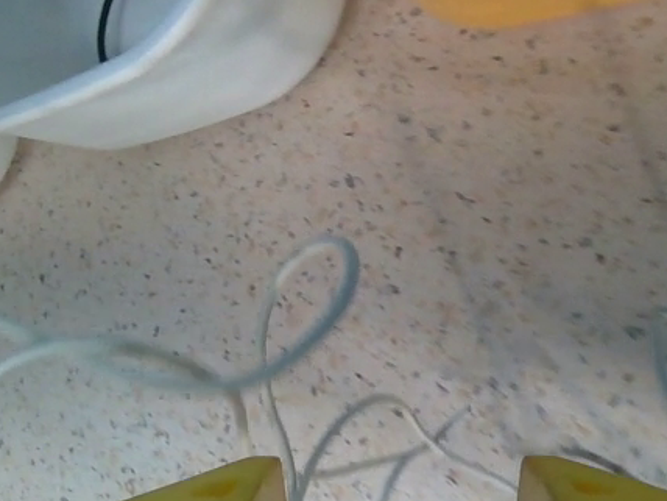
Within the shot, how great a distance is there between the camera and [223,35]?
0.16 metres

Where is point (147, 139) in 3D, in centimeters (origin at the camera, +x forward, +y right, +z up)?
(23.2, -6.8, 4.1)

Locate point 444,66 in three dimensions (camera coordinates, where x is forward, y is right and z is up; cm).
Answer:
(18.7, 3.4, 5.7)

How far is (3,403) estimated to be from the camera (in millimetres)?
279

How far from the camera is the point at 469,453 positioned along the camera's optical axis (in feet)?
0.55

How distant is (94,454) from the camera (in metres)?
0.25

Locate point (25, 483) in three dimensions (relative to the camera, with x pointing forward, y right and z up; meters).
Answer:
(0.265, -0.129, -0.098)

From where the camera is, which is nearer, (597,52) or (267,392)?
(597,52)

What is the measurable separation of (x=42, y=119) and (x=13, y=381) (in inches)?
5.64

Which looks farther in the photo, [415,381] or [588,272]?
[415,381]

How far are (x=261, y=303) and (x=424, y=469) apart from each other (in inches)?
3.07

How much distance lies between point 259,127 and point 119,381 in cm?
11.2

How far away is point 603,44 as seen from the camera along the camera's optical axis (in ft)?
0.53

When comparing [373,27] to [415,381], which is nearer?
[415,381]

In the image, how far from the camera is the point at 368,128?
19.8 cm

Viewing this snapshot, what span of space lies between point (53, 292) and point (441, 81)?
0.613ft

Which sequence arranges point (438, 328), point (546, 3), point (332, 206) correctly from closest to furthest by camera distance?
1. point (546, 3)
2. point (438, 328)
3. point (332, 206)

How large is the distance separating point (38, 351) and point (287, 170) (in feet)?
0.47

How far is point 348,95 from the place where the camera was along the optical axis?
0.669ft

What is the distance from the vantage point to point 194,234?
0.762 feet

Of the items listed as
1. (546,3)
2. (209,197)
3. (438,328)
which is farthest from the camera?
(209,197)

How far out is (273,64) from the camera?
0.19 m
